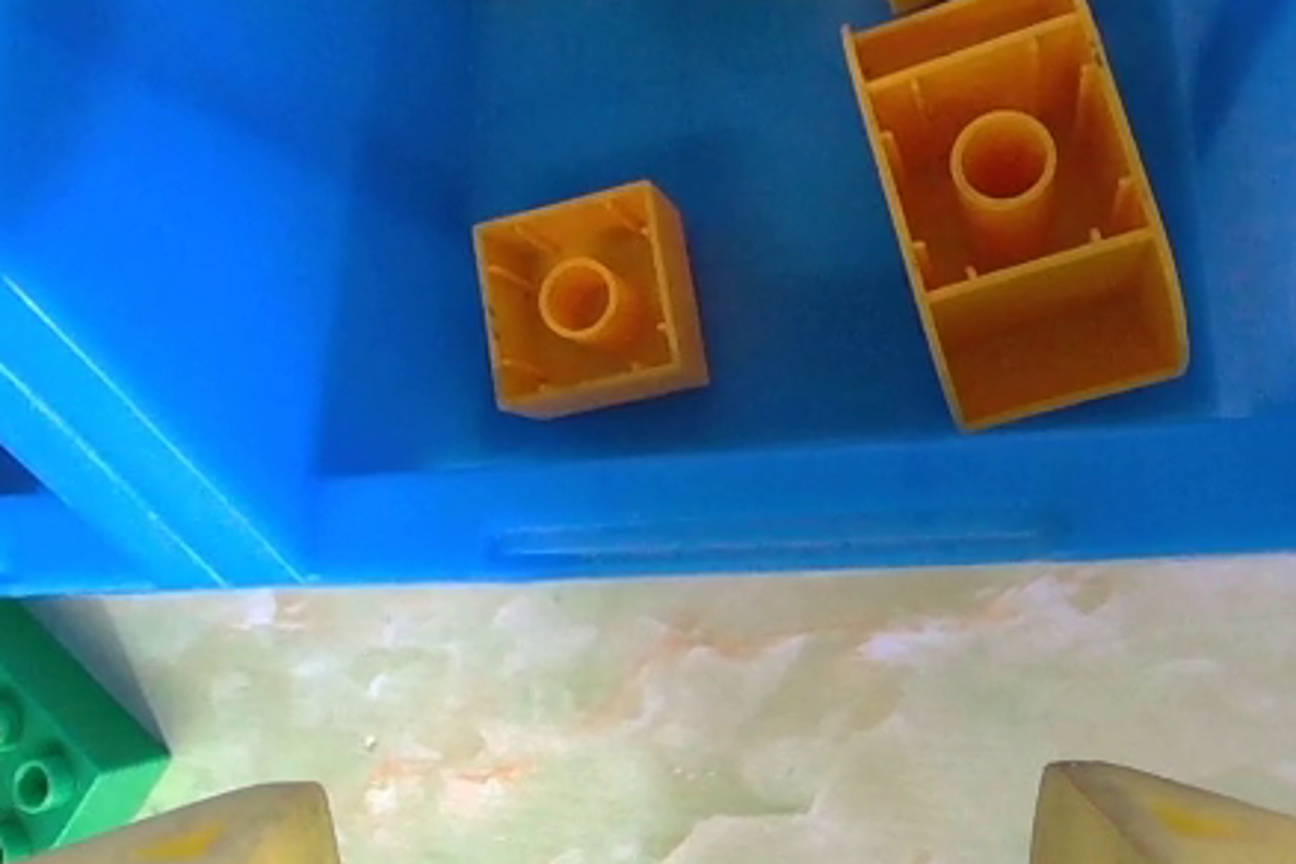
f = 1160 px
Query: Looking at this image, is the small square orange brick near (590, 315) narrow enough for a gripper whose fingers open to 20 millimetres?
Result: No
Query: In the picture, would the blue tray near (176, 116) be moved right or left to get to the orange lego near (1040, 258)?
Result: Right
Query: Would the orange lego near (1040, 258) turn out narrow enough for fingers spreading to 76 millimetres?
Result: Yes
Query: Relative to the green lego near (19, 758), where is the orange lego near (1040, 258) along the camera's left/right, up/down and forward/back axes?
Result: Right: 173 millimetres, up: 88 millimetres, back: 54 millimetres
